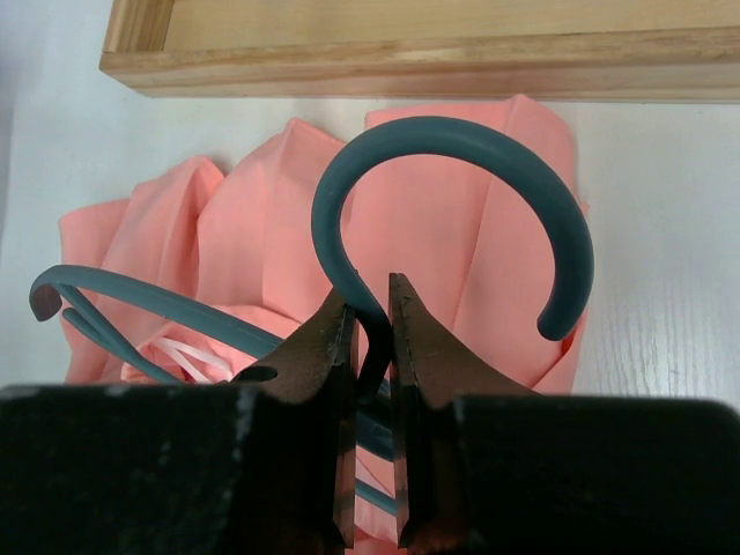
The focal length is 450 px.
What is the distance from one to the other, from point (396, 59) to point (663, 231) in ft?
0.609

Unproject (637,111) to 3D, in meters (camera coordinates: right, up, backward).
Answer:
(0.168, 0.105, -0.277)

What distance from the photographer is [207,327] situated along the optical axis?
14.5cm

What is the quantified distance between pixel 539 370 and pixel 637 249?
94mm

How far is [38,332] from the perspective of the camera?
1.509ft

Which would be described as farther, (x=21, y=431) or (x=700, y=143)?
(x=700, y=143)

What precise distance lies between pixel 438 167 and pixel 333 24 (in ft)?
0.537

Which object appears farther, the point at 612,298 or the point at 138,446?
the point at 612,298

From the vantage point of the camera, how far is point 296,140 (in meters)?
0.316

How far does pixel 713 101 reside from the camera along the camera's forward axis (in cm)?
25.2

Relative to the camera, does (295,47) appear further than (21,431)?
Yes

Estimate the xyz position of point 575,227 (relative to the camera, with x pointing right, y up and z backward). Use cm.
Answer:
(4.4, 1.2, -9.5)

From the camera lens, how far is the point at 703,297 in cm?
24.6

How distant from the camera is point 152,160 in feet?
1.373

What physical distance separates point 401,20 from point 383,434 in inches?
12.07

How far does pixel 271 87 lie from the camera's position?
349 mm

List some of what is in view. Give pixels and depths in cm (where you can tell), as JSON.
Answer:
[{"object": "skirt", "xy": [463, 231]}, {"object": "hook", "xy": [463, 145], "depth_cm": 9.0}]

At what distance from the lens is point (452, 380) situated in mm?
69
